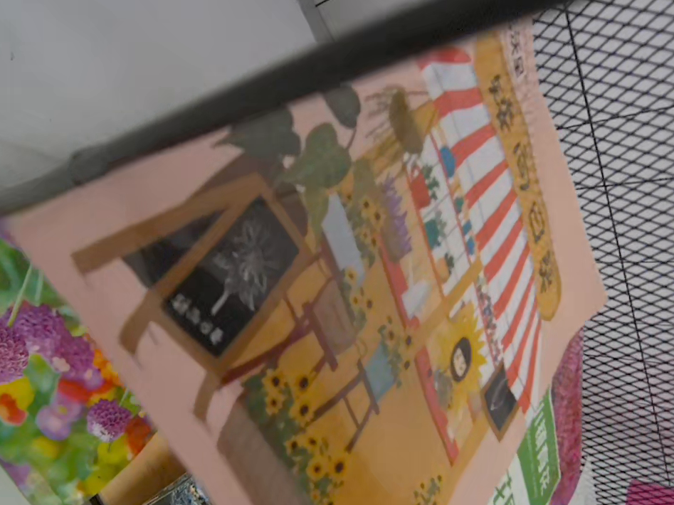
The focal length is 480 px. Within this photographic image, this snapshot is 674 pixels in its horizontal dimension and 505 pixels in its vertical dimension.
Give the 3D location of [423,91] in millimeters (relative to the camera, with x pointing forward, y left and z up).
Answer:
(126, -20, 36)

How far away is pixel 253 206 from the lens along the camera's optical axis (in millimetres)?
83

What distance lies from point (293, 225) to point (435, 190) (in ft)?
0.166

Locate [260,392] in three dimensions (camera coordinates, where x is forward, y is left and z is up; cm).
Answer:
(8.1, 1.4, -2.3)

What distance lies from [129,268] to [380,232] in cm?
5.9

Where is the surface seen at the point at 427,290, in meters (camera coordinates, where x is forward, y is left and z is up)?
(0.124, -0.021, -0.009)

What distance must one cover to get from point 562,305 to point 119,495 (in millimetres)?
219

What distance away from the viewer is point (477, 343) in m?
0.143

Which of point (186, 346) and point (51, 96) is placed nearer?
point (186, 346)

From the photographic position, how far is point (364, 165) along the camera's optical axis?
106 mm

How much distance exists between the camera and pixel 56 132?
8.13 inches

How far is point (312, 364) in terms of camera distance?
9.1cm

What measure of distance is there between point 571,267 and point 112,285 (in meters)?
0.186

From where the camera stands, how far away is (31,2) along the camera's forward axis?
200 millimetres

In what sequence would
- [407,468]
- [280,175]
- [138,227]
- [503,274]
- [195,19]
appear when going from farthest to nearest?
[195,19], [503,274], [407,468], [280,175], [138,227]

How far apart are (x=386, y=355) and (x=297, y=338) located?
1.15 inches

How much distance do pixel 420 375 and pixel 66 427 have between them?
16.4 centimetres

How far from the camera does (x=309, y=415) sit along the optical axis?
0.296 feet

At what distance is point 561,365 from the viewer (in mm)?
197

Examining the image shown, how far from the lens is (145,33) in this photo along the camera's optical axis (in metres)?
0.244

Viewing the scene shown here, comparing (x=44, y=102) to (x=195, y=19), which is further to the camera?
(x=195, y=19)

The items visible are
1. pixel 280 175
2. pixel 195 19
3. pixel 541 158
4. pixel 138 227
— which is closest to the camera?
pixel 138 227

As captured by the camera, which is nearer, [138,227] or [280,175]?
[138,227]
